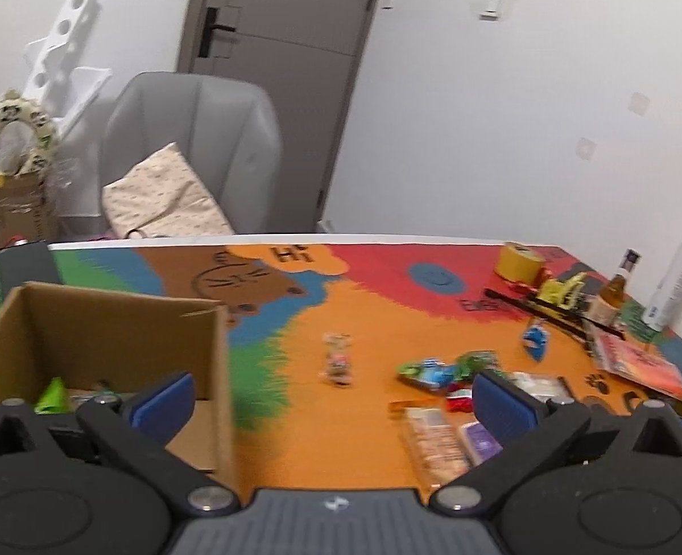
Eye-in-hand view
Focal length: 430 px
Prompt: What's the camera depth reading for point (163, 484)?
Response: 6.2 cm

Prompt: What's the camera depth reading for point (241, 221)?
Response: 107.0 cm

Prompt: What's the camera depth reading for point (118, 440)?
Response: 7.2 cm

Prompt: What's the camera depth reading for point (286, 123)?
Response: 198.2 cm

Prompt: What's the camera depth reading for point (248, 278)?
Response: 51.2 cm

